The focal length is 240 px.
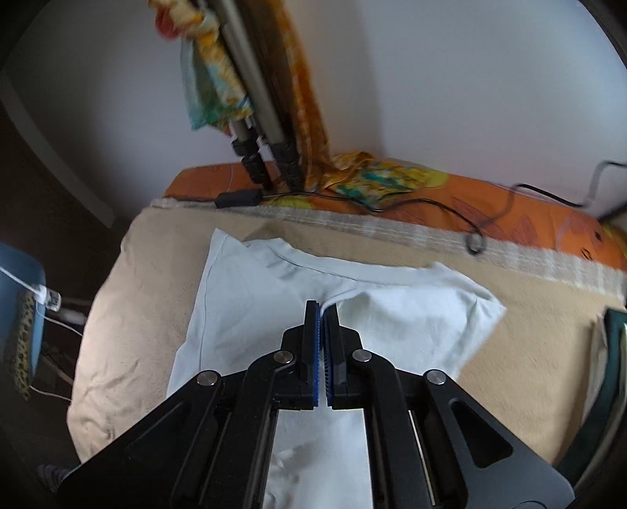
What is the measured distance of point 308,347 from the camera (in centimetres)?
8.4

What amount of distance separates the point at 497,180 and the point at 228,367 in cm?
30.8

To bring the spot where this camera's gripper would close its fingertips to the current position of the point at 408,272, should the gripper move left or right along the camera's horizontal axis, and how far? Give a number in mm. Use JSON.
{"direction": "right", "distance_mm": 63}

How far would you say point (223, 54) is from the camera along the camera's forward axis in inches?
5.44

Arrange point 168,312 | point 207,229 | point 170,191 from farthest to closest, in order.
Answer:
point 170,191
point 207,229
point 168,312

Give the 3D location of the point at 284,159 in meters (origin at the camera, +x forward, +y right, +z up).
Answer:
(0.230, -0.029, 0.088)

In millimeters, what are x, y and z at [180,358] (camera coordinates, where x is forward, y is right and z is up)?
(178, -120, -99)

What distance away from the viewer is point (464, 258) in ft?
0.554

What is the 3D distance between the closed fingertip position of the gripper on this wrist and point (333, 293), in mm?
43

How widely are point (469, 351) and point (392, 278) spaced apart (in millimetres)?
73

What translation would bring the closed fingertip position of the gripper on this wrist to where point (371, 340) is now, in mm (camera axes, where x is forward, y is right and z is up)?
(7, 33, -19)

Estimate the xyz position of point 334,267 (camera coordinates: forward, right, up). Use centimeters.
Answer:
(18.1, 1.6, -1.4)

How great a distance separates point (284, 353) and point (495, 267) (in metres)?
0.175

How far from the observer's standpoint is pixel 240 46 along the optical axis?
0.441 feet

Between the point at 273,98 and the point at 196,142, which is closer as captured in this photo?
the point at 273,98

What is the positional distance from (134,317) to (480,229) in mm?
403

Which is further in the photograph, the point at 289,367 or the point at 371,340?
the point at 371,340

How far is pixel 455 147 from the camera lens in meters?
0.195

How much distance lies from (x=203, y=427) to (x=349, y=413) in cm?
10.3

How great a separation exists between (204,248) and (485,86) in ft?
1.082

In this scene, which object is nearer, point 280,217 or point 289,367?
point 289,367

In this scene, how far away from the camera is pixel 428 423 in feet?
0.170

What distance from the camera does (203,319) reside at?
0.187 meters

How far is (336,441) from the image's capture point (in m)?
0.113

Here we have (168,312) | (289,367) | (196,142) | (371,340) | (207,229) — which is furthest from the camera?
(196,142)

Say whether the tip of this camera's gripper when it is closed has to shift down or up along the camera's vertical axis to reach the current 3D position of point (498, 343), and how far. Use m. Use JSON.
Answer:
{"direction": "down", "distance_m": 0.031}

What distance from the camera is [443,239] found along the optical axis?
0.184 metres
